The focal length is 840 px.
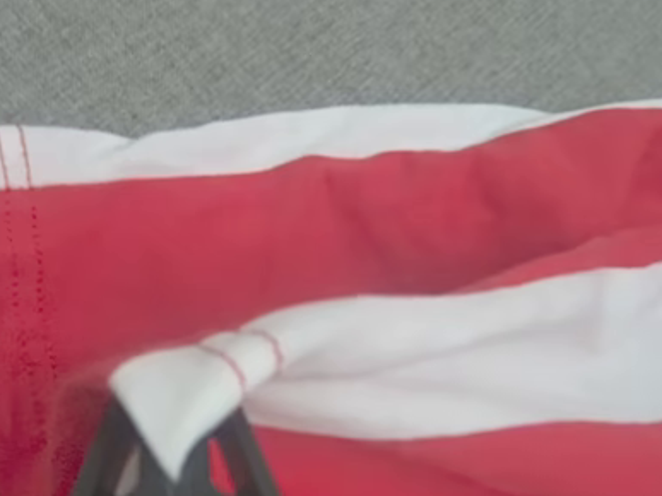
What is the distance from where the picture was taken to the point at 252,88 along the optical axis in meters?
0.22

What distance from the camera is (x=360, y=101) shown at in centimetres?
23.7

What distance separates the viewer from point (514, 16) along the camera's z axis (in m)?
0.28

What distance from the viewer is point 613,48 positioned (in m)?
0.30

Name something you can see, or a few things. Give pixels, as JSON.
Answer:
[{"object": "garment", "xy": [638, 495]}]

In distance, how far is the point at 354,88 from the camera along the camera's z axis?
23.8 cm

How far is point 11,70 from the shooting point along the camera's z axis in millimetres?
192
